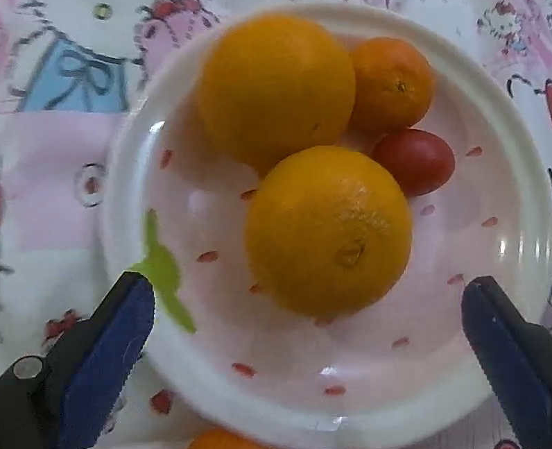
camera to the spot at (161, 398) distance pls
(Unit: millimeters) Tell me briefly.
The distance between the lens and the spot at (161, 398) is 163 millimeters.

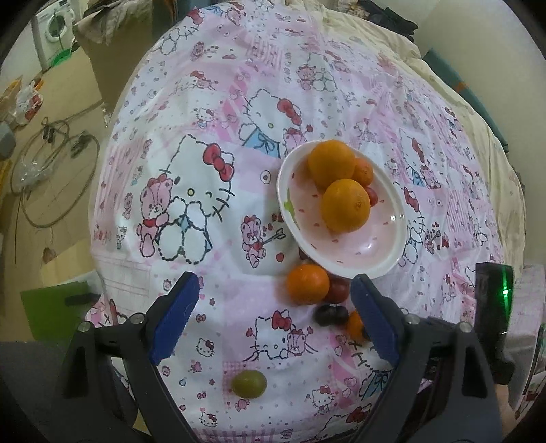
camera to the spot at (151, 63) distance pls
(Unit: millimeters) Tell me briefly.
The distance between the lens and the spot at (151, 63) is 229 millimeters.

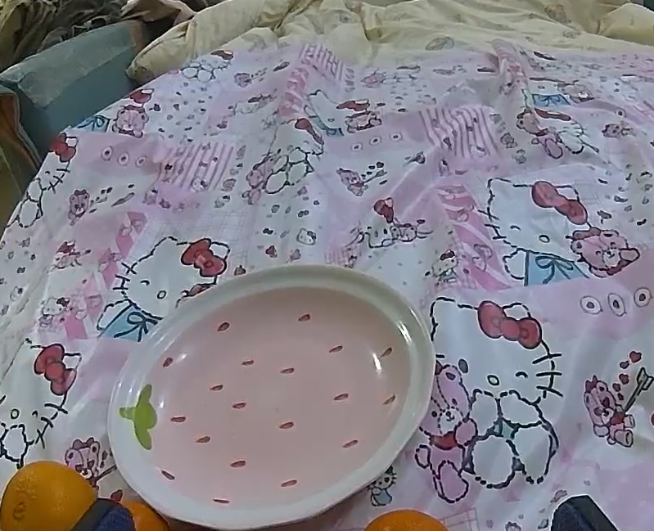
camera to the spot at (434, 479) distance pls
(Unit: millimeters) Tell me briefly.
The distance between the lens and the spot at (434, 479) is 233 millimeters.

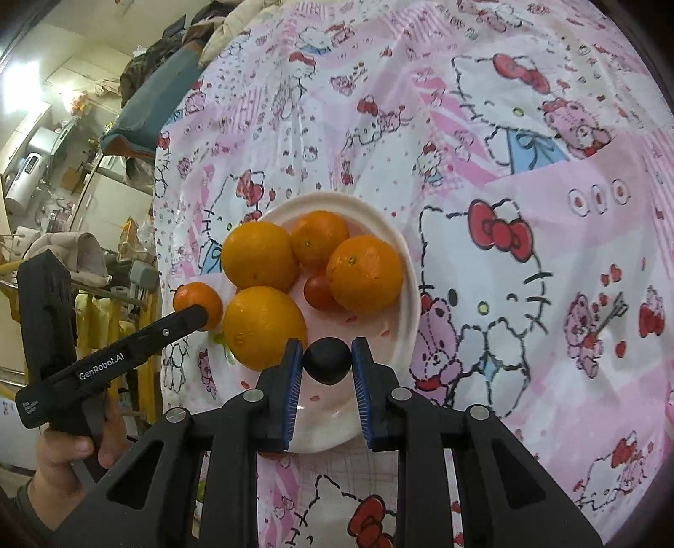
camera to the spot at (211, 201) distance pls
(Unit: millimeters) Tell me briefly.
The distance between the lens and the spot at (211, 201) is 306 millimeters.

